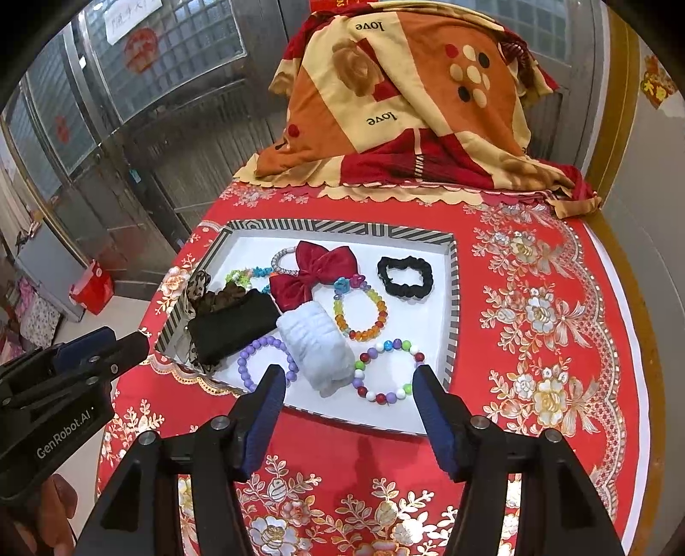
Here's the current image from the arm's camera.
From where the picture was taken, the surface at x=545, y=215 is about 0.34 m away.
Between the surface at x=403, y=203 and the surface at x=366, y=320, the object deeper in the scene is the surface at x=403, y=203.
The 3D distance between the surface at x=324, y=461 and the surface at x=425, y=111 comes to 0.54 m.
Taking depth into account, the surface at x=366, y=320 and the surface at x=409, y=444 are 0.14 m apart.
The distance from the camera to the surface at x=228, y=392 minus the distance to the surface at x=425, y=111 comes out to -0.11 m.
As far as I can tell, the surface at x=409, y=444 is 0.21 m from the camera.
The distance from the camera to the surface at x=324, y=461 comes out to 0.21 m.
